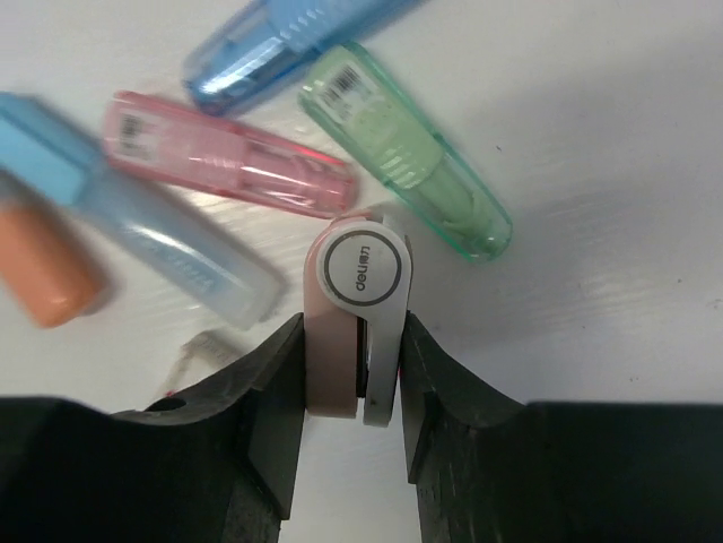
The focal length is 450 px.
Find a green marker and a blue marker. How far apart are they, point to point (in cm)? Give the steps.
Green marker: at (350, 95), depth ≈ 13.6 cm
Blue marker: at (59, 163), depth ≈ 14.4 cm
Offset across the image ≈ 9.8 cm
Depth offset = 14.4 - 13.6 = 0.8 cm
Total distance = sqrt(offset across the image^2 + depth offset^2) = sqrt(9.8^2 + 0.8^2) = 9.8 cm
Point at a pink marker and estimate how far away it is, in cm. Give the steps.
Position in the image: (156, 138)
Edges: (105, 127), (356, 186)
Size in the image = sqrt((356 - 105)^2 + (186 - 127)^2) = 258 px
True size ≈ 8.5 cm
Distance = focal length * true size / size in the image = 450 * 8.5 / 258 = 14.8 cm
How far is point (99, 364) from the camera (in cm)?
17.7
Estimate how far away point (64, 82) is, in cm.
15.4
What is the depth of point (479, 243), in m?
0.146
